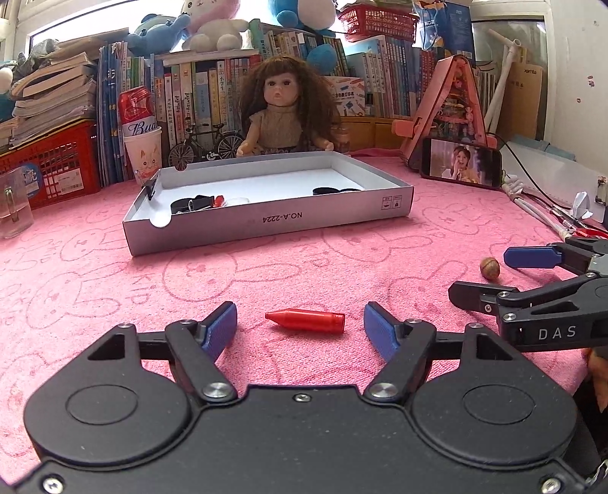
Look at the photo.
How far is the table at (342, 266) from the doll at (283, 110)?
14.8 in.
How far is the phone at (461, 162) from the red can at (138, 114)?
22.9 in.
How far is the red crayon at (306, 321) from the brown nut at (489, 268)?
6.1 in.
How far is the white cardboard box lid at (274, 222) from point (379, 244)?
3.9 in.
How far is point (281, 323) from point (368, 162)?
19.7 in.
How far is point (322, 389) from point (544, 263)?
9.3 in.
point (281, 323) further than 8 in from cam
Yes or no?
No.
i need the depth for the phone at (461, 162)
17.7 in.
